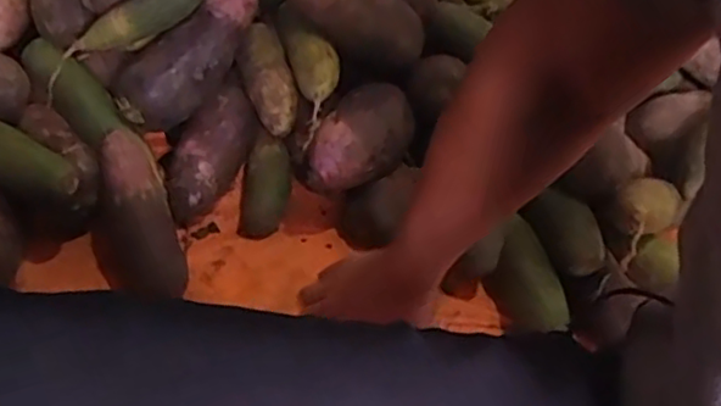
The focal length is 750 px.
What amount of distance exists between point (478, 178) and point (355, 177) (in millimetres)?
291

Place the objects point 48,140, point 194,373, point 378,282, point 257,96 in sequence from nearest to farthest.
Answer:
1. point 194,373
2. point 378,282
3. point 48,140
4. point 257,96

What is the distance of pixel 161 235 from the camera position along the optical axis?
0.705m

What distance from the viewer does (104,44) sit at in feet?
2.518

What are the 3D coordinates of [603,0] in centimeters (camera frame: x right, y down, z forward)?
(9.6, -8.1, 31.5)

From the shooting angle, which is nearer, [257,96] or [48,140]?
[48,140]

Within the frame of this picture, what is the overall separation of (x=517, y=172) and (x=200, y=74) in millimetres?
416

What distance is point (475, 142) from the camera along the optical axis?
0.449 metres

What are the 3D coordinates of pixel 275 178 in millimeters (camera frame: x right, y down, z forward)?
(-91, -26, 793)

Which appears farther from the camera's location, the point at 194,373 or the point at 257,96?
the point at 257,96

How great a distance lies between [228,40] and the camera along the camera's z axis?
0.789 m

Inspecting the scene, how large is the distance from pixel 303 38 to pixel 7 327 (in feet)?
2.130

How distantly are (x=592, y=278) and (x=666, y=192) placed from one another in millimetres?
136

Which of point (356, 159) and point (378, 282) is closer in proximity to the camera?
point (378, 282)

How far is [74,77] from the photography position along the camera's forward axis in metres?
0.779

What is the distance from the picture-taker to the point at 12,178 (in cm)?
69.0

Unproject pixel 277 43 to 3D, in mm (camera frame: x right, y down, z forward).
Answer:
(-93, -174, 823)

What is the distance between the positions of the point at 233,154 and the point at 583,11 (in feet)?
1.733

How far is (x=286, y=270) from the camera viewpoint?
30.22 inches

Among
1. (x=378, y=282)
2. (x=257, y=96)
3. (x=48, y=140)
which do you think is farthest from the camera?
(x=257, y=96)

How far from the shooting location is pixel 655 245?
78.3 cm

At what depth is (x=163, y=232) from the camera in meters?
0.706

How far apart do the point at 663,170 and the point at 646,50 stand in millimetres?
533
